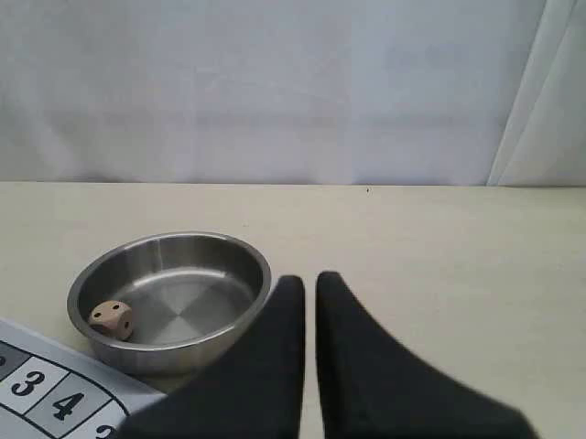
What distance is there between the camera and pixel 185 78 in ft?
2.06

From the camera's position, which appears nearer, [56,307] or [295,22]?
[56,307]

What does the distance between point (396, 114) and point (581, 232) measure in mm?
299

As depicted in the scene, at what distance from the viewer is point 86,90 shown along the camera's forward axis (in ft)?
2.08

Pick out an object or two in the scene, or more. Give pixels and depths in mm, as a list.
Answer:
- die (111, 318): 396 mm
- bowl (166, 358): 357 mm

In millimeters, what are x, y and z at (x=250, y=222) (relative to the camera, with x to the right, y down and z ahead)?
(-57, 27, 617)

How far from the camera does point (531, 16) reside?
594 mm

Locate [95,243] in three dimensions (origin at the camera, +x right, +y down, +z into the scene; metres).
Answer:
(-0.241, 0.050, 0.557)

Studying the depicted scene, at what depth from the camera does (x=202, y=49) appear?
608 mm

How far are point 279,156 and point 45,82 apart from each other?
0.34 metres

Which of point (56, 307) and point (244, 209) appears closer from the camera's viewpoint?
point (56, 307)

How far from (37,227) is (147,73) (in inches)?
9.78

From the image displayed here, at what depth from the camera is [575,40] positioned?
23.98 inches

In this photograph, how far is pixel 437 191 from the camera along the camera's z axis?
2.392ft

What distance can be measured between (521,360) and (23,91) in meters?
0.69

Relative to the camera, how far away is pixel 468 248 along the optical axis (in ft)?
1.89

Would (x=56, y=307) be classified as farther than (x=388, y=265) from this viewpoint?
No

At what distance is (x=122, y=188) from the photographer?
70.1cm
